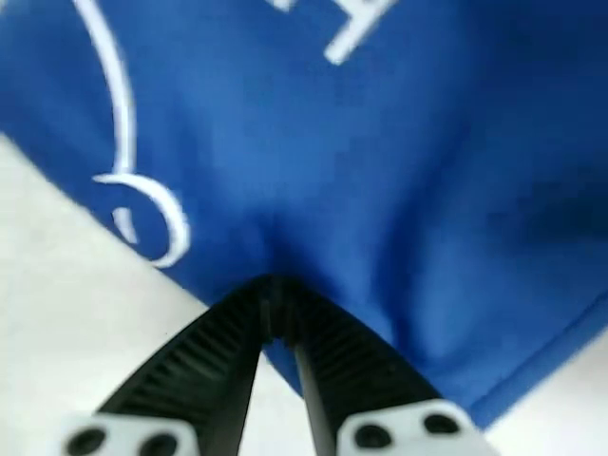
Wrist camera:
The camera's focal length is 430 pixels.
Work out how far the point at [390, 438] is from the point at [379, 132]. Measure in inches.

3.2 inches

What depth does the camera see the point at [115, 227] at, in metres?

0.136 metres

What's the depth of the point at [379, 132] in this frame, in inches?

4.8 inches

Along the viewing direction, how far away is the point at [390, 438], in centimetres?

7.2 centimetres

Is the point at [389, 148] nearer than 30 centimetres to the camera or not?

Yes

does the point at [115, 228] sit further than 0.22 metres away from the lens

No

